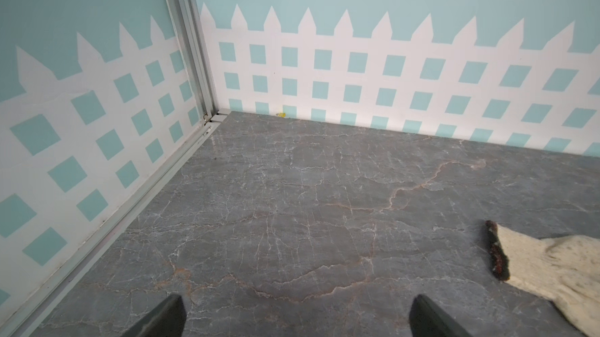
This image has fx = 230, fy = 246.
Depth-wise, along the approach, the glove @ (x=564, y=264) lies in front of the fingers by 92 mm.
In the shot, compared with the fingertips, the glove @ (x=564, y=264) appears higher.
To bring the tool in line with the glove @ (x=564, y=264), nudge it right.
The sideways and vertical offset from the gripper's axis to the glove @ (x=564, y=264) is 254 mm to the right and 75 mm down.
